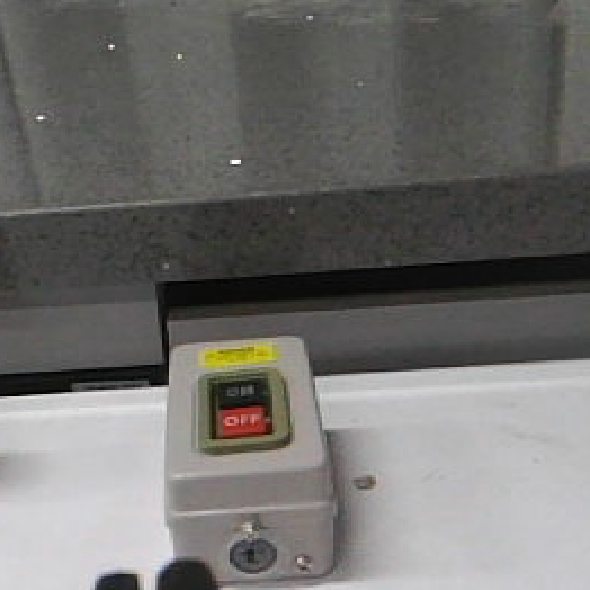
- How much is the width of the switch box at (248, 460)?
[1] 0.055 m
[2] 0.025 m
- 1
